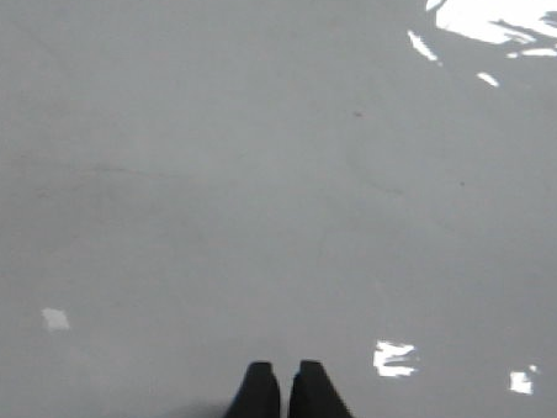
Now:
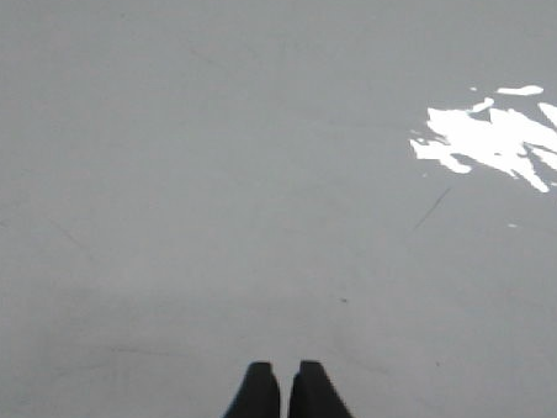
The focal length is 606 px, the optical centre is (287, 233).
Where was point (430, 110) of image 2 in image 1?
out of view
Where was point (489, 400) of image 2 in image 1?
[516, 221]
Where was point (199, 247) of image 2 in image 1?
[191, 54]
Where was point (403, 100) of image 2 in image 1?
out of view
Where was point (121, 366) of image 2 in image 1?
[109, 187]
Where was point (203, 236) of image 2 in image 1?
[196, 41]
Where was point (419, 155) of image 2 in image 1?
out of view
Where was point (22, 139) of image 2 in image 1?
out of view
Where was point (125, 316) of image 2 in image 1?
[110, 132]
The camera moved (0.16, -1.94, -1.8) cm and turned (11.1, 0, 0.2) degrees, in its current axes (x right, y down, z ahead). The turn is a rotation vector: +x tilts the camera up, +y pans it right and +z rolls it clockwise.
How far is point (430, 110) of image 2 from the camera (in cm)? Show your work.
Match in image 1: out of view, so can't triangulate
Depth ≈ 18.9 cm
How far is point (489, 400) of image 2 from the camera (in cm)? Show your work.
Match in image 1: (516, 221)
Lens distortion: small
With the camera's turn undone = (516, 221) rotated by (-11.1, 0, -0.2) degrees = (520, 339)
Shift in y = 339 - 400 = -61 px
Pixels from centre = 339 - 233 = 106 px
Depth = (focal length * move down - pixels from centre * move ahead) / shift = (606 * (-1.94) - 106 * (-1.8)) / (-61) = (-1175.64 - (-190.8)) / (-61) = -984.84 / (-61) = 16.1 cm
